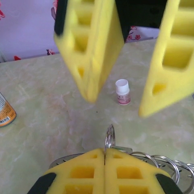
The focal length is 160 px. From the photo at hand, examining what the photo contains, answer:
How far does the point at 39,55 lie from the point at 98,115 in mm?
527

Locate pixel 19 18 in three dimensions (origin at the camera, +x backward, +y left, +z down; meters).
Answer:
(-0.633, 0.307, -0.310)

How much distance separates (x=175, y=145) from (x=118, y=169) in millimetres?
217

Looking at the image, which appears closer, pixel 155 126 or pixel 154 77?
pixel 154 77

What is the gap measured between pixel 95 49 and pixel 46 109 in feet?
1.114

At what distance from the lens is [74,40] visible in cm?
8.3

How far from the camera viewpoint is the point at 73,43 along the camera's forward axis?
8.3 centimetres

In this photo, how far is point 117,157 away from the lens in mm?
80

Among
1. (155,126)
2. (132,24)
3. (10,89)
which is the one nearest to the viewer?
(132,24)

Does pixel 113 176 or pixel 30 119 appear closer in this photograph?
pixel 113 176

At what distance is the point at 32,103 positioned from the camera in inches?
16.70

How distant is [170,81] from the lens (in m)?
0.065

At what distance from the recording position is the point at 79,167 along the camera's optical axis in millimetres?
72

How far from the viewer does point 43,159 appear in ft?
0.933

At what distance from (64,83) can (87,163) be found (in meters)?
0.405

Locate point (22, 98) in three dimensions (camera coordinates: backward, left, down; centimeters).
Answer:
(-45.1, 20.9, 0.5)

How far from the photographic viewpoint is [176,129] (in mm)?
267

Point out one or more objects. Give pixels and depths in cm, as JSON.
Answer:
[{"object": "small white-capped vial", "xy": [122, 92], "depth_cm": 31.8}]
